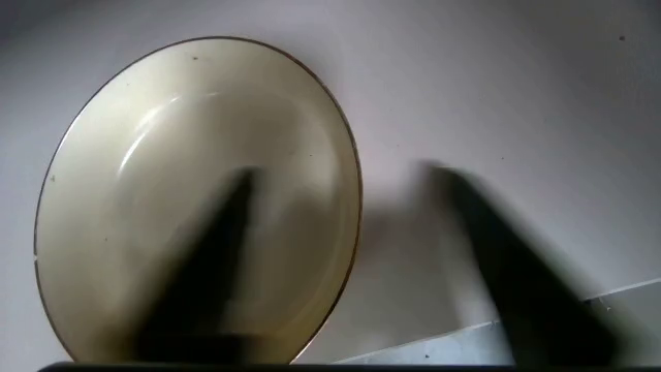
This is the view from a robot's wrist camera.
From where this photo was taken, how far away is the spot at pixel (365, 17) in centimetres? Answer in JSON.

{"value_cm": 19.1}

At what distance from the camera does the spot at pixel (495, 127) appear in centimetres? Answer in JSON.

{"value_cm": 15.5}

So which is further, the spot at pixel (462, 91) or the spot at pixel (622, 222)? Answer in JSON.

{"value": "spot at pixel (462, 91)"}

